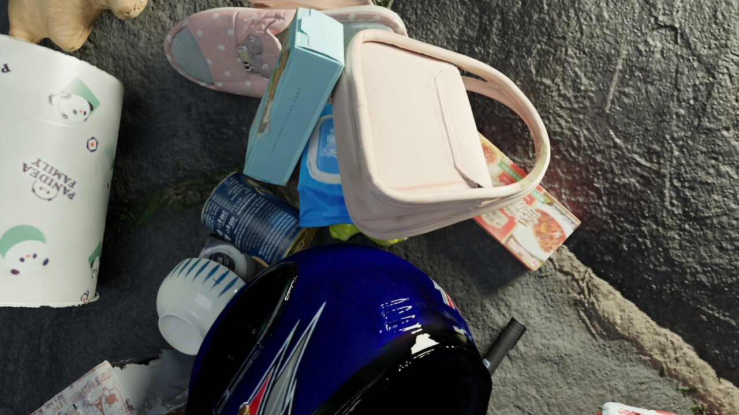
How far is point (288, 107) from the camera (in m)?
0.522
